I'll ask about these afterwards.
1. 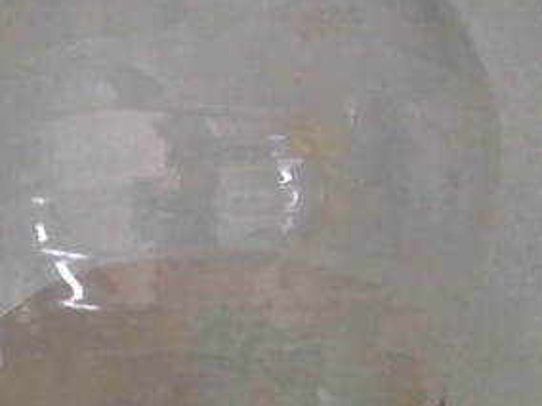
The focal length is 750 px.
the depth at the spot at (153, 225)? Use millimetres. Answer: roughly 67 mm
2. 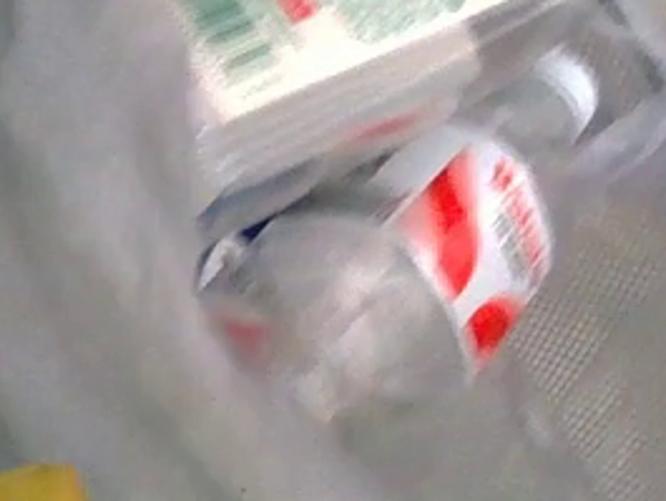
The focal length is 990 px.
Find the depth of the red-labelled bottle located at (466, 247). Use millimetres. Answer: roughly 252 mm
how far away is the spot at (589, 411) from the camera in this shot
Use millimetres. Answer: roughly 287 mm
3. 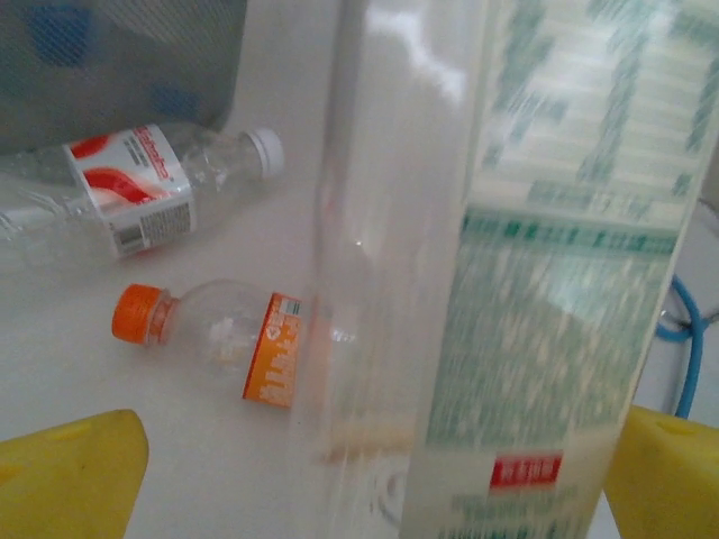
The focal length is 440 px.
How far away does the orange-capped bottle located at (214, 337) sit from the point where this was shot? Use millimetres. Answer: roughly 218 mm
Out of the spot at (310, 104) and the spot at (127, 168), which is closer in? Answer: the spot at (127, 168)
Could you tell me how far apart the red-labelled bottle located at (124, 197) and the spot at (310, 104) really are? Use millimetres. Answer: roughly 206 mm
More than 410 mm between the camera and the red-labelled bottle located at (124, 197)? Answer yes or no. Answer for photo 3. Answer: no
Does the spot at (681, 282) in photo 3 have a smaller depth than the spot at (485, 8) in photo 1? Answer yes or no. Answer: no
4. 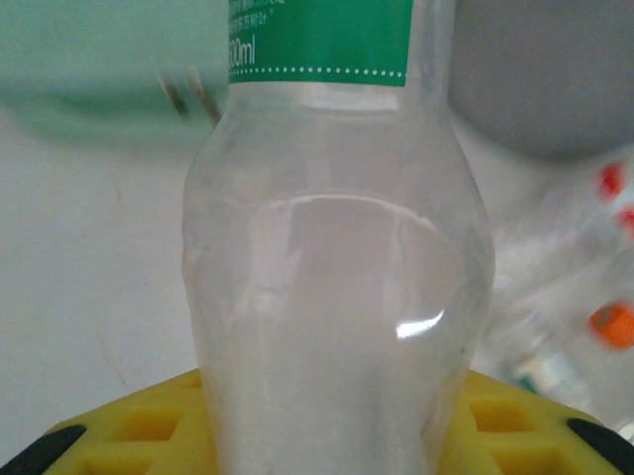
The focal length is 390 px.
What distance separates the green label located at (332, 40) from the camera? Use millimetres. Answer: roughly 76 mm
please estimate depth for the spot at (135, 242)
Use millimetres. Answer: roughly 308 mm
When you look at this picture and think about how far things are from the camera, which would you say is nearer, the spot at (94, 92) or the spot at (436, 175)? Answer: the spot at (94, 92)
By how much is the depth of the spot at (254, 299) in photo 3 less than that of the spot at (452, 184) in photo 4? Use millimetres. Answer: 91 mm
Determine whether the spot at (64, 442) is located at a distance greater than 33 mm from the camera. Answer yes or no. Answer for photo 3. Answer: yes
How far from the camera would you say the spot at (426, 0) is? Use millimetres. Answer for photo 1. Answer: roughly 188 mm
